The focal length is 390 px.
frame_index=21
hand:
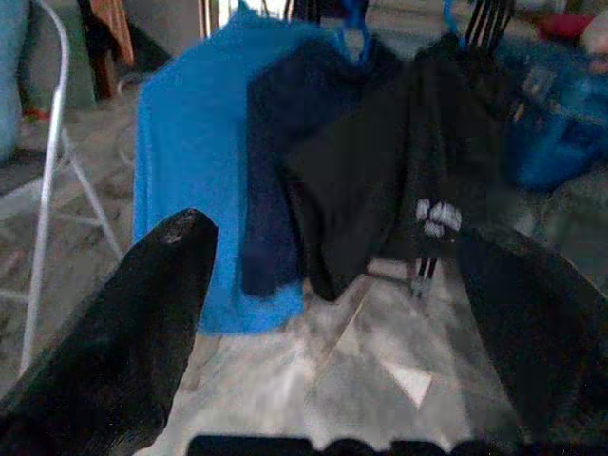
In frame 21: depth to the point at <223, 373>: 0.913 m
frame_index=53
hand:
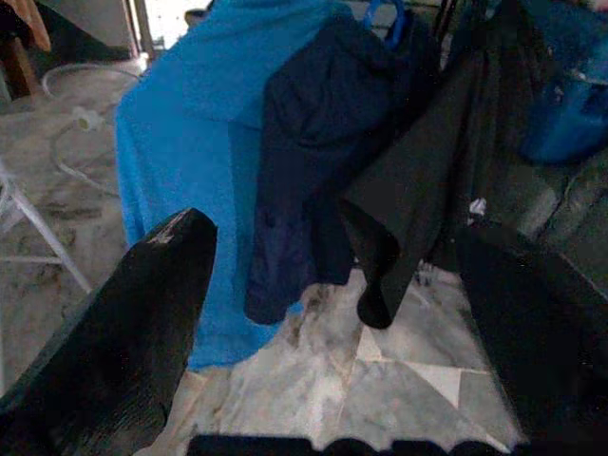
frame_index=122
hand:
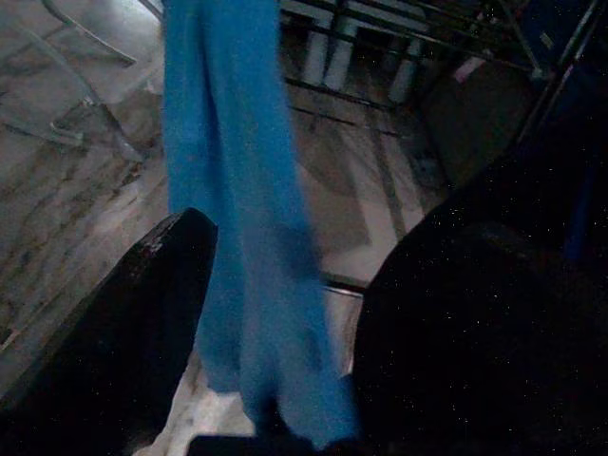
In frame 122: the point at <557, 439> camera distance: 0.067 m
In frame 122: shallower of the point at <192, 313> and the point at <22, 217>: The point at <192, 313>
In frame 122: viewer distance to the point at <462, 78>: 1.013 m
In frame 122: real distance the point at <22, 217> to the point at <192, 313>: 0.931 m
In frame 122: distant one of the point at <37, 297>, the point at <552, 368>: The point at <37, 297>
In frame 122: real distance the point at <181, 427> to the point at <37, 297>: 0.366 m
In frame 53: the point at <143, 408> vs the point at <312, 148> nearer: The point at <143, 408>
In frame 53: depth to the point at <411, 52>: 0.424 m
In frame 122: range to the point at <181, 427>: 0.658 m
